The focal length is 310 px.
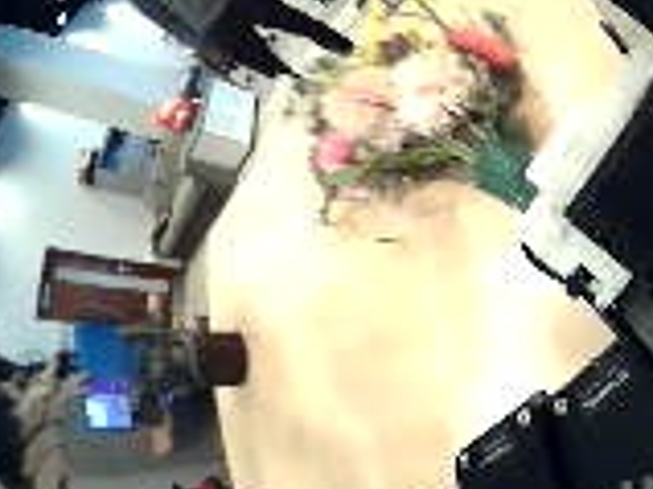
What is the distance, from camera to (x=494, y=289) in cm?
23.7

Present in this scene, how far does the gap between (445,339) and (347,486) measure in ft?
0.883

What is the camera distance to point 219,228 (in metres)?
0.897

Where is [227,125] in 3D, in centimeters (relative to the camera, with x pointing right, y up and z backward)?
(-99.8, 112.7, -295.3)

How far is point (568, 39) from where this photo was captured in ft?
0.648

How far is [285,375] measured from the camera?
0.502 m

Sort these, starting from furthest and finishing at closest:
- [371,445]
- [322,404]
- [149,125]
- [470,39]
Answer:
[149,125]
[322,404]
[371,445]
[470,39]

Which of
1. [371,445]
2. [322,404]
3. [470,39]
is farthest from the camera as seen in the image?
[322,404]

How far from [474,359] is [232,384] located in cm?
55.2

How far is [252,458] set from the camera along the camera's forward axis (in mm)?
597

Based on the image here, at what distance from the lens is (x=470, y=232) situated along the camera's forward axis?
0.266 metres

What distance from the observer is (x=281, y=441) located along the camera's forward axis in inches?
19.67

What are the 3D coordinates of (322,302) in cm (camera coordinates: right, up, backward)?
(-0.8, -8.1, -44.2)

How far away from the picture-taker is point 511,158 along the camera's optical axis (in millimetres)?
188

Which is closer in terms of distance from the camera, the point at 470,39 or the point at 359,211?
the point at 470,39

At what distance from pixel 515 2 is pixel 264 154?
578 mm

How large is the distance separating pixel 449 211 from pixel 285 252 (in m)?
0.326

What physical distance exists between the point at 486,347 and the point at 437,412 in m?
0.088

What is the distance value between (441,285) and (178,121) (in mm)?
3467

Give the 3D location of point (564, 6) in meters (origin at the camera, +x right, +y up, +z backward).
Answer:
(0.222, 0.254, -0.200)

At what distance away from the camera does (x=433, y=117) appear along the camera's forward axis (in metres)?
0.203

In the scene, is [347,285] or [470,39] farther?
[347,285]

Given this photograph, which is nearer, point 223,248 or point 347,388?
point 347,388
